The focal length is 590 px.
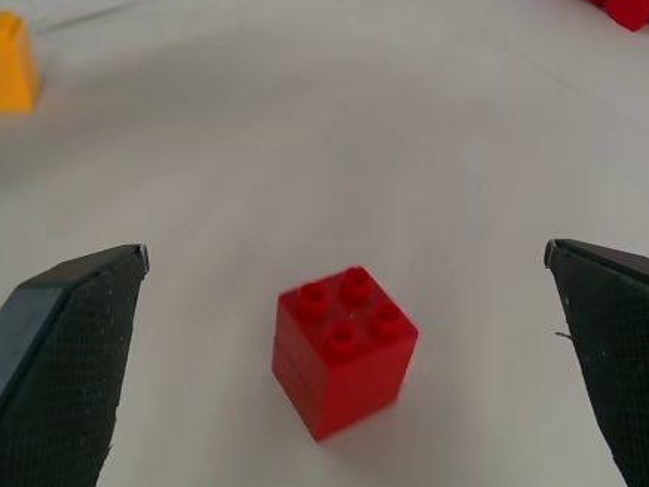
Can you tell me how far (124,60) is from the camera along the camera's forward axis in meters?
0.35

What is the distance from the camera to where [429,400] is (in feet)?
0.63

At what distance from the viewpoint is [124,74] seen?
0.33 m

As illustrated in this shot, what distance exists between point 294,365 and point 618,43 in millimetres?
434

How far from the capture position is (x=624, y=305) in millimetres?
80

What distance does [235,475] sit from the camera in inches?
6.59

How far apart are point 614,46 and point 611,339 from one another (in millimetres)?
460

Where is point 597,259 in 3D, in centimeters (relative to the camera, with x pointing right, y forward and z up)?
(4.1, 8.8, -0.2)

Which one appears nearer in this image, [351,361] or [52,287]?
[52,287]

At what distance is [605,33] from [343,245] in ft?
1.24

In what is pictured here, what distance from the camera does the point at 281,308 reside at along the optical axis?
0.17 metres

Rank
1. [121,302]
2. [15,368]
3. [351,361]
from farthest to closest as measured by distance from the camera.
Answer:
[351,361]
[121,302]
[15,368]

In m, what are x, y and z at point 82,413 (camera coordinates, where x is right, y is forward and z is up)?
(-0.031, 0.075, -0.022)

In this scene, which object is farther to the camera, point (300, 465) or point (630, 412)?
point (300, 465)

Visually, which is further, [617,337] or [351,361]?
[351,361]

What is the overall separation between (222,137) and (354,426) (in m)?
0.17

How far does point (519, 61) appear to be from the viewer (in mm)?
413

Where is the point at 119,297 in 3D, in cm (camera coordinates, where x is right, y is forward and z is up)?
(-3.1, 8.9, -0.8)

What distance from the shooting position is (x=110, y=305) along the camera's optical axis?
0.281 feet

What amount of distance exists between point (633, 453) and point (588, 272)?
26mm

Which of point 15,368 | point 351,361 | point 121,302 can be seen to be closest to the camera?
point 15,368

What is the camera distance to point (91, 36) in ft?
1.20

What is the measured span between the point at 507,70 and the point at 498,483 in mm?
304
